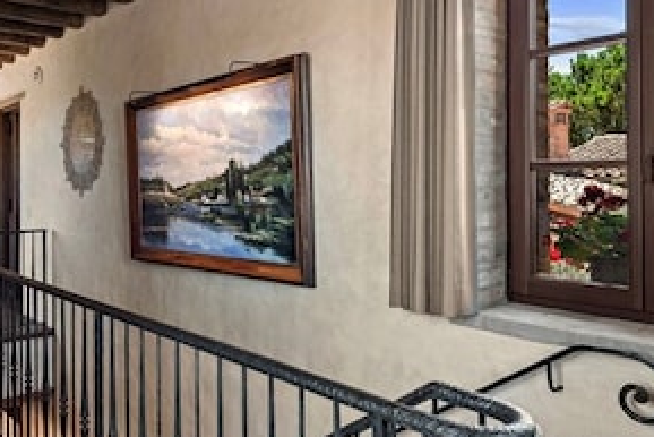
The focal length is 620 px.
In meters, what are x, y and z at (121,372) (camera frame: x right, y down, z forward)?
(-1.59, 1.17, 4.63)

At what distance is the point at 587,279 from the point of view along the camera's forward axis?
8.00 ft

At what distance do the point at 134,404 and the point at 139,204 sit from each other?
1485 mm

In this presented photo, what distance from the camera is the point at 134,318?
1.86 metres

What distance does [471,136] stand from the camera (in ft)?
7.89

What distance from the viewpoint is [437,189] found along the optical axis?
2.46 m

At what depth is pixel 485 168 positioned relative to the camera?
2526 mm

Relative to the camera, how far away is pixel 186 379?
399 centimetres

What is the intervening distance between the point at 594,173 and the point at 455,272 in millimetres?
606

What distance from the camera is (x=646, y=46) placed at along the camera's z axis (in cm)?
223

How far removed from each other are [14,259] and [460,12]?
5.66 meters

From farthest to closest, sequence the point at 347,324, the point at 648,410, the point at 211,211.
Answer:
the point at 211,211, the point at 347,324, the point at 648,410

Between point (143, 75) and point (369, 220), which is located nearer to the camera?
point (369, 220)

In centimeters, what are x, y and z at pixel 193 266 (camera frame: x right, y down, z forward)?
(-87, 30, 392)

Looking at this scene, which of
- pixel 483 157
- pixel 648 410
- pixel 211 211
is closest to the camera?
pixel 648 410

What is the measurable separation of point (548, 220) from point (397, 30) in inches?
37.6

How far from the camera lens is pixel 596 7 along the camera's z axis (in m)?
2.38

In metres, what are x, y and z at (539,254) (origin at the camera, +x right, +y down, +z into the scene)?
(0.80, 0.13, 2.58)

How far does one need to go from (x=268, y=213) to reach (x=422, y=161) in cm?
113

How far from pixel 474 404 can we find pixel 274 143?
2.18 meters

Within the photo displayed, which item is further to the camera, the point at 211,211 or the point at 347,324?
the point at 211,211

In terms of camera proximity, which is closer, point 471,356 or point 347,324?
point 471,356

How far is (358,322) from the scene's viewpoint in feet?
9.72
